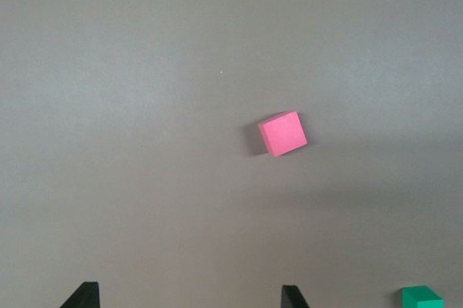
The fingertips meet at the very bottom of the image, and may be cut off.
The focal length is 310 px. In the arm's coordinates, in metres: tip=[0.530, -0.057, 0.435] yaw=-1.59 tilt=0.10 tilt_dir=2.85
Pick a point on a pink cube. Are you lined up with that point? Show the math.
Pink cube: pixel (282, 133)
Where the gripper would land: (210, 175)
Gap right in the picture ≈ 0.124 m
Gap up in the picture ≈ 0.078 m
Picture right, in the arm's axes = (cos(yaw), sin(yaw)) = (cos(-1.59), sin(-1.59)) = (-0.019, -1.000)
Picture up, in the arm's axes = (-sin(yaw), cos(yaw)) = (1.000, -0.019)
Move = gap right × picture right + gap up × picture up = 0.124 × (-0.019, -1.000) + 0.078 × (1.000, -0.019) = (0.076, -0.125) m
Goal = tip + move = (0.530, -0.057) + (0.076, -0.125) = (0.606, -0.182) m
Length of the move = √(0.076² + (-0.125)²) = 0.146 m
Lined up (within 0.02 m)? 0.146 ≥ 0.02, so no
